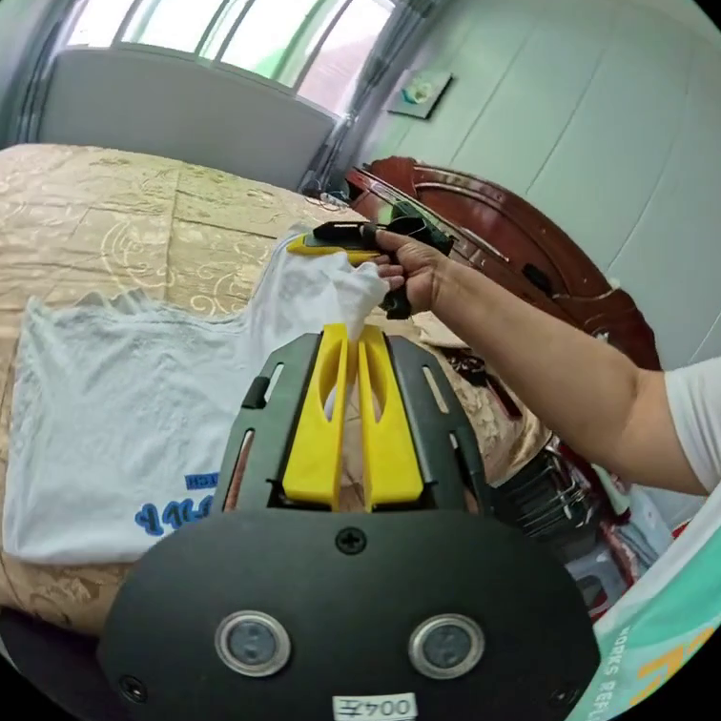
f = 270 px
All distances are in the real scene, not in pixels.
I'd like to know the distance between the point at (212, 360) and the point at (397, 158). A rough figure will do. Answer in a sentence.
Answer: The point at (397, 158) lies at a distance from the point at (212, 360) of about 3.8 metres.
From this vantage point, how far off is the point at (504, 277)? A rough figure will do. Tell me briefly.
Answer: The scene depth at the point at (504, 277) is 2.1 metres.
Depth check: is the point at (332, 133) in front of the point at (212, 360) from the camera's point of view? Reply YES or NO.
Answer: NO
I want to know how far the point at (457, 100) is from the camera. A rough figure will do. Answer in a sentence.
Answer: The point at (457, 100) appears at a camera distance of 2.4 metres.
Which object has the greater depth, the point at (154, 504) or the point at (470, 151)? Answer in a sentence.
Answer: Checking the point at (154, 504) against the point at (470, 151), the farther from the camera turns out to be the point at (470, 151).
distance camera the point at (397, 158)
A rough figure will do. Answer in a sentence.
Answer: The point at (397, 158) lies at roughly 3.1 metres from the camera.
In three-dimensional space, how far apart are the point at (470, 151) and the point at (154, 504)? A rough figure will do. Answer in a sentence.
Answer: The straight-line distance between the point at (470, 151) and the point at (154, 504) is 3.8 metres.
